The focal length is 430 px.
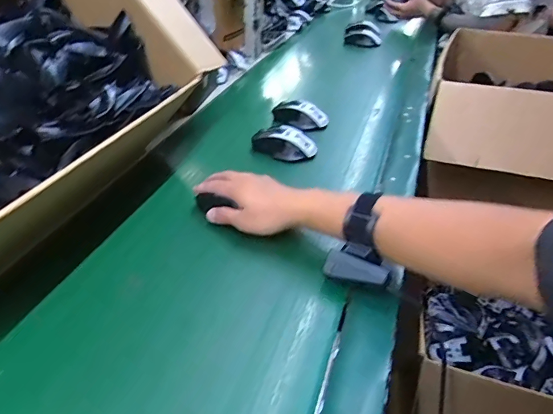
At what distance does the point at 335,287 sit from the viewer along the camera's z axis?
491mm

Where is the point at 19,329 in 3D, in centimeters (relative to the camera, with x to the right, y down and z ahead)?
(-32.7, 15.6, 52.0)

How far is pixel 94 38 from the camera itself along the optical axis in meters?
0.657

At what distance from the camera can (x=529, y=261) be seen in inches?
15.21

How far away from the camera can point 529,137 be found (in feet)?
2.914

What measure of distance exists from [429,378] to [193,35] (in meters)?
0.808

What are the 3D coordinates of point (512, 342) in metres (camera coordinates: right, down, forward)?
(0.481, 0.277, 0.922)

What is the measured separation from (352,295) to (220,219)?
0.658ft

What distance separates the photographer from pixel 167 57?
27.06 inches

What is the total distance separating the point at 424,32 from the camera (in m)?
1.535

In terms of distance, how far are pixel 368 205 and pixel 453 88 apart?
54.7 cm

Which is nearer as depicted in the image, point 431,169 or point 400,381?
point 431,169

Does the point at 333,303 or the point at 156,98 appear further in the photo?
the point at 156,98

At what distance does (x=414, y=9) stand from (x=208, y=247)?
4.169 feet

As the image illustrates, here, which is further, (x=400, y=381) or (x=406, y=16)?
(x=406, y=16)

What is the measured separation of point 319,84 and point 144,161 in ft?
3.323

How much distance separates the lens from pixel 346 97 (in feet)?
5.088

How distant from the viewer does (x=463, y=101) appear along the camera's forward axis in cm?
89.9

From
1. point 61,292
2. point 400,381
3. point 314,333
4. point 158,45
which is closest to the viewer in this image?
point 314,333

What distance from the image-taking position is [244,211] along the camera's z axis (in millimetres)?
537

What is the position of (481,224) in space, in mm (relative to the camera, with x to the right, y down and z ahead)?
(189, 16, 414)

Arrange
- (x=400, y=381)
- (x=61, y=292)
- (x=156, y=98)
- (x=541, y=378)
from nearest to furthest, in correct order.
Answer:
1. (x=61, y=292)
2. (x=156, y=98)
3. (x=541, y=378)
4. (x=400, y=381)

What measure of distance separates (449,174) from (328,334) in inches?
22.04
